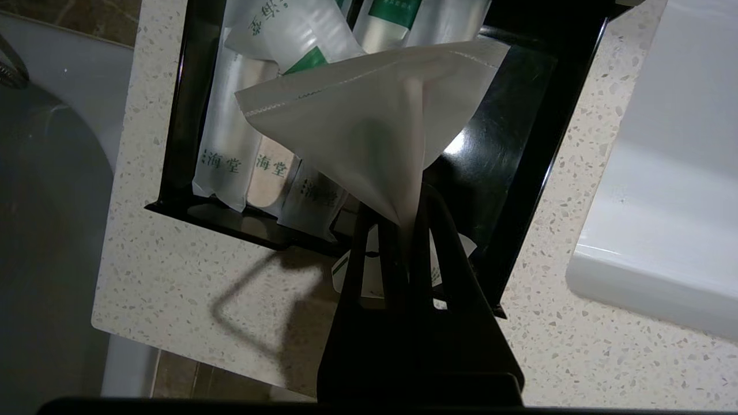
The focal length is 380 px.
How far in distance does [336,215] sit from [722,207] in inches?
13.04

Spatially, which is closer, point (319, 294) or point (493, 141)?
point (493, 141)

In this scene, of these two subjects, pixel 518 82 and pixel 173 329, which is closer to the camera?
pixel 518 82

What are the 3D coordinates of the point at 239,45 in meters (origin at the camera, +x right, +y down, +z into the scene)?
(-0.074, -0.095, 0.214)

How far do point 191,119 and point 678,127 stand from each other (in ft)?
1.234

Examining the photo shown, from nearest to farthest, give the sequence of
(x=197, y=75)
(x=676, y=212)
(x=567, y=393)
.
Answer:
(x=197, y=75) < (x=567, y=393) < (x=676, y=212)

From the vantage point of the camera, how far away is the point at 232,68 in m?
0.222

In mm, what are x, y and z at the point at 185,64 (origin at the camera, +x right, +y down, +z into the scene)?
(-100, -80, 205)

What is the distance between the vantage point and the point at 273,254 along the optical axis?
25.9cm

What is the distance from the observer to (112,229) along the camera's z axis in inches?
10.57

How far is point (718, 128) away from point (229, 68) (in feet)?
1.265

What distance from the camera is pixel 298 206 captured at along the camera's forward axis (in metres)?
0.229

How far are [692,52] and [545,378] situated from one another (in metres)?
0.285

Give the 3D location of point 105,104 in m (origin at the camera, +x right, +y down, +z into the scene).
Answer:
(-0.359, -0.145, 0.507)

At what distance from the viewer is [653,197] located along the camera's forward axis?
31.6cm

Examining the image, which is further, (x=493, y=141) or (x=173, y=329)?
(x=173, y=329)

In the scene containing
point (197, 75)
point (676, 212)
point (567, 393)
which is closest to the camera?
point (197, 75)

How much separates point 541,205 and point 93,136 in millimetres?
582

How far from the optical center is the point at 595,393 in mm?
252

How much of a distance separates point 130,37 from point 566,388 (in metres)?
0.628

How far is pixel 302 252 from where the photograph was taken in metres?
0.257

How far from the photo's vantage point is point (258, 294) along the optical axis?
265 mm

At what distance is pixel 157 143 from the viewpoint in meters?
0.254
